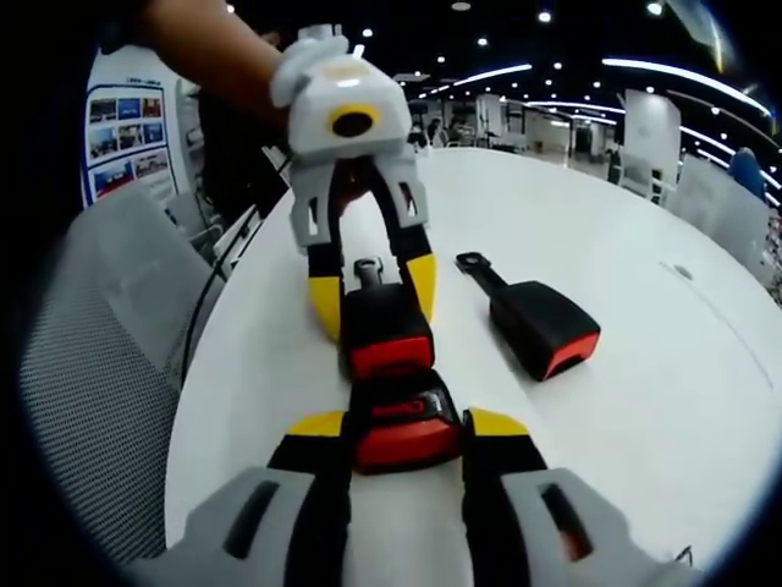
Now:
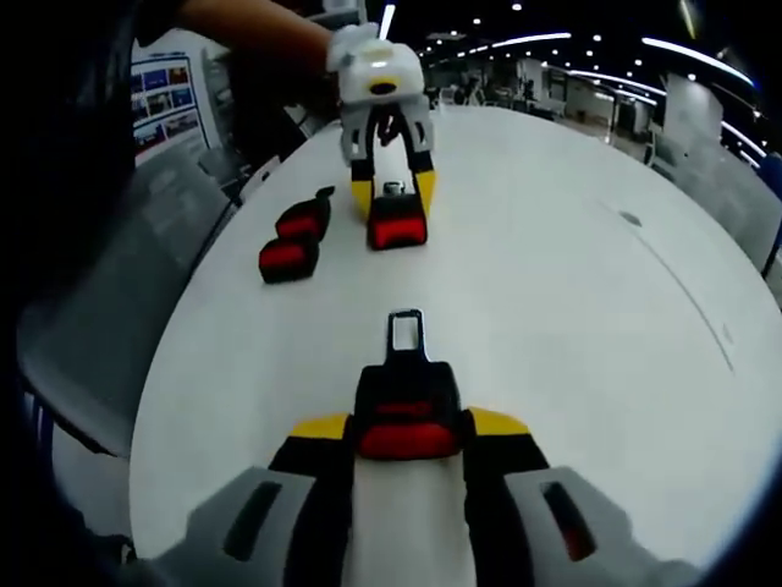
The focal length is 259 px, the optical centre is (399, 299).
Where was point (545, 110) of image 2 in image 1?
[507, 145]
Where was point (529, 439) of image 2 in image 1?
on the gripper
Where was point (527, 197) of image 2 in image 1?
[609, 266]
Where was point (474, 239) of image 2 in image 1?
[614, 339]
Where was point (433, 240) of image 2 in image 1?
hidden
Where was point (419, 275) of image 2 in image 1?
[602, 410]
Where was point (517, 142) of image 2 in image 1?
[537, 189]
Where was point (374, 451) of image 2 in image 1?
on the gripper
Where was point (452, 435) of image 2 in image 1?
on the gripper
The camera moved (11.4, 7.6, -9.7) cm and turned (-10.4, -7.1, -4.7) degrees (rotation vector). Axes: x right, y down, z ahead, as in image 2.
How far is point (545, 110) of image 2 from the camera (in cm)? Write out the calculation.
Same point in image 1: (507, 145)
Lens distortion: too large to triangulate
Depth ≈ 355.8 cm
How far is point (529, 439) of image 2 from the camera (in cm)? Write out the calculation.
Same point in image 1: it moves with the camera, so can't triangulate
Depth ≈ 7.3 cm
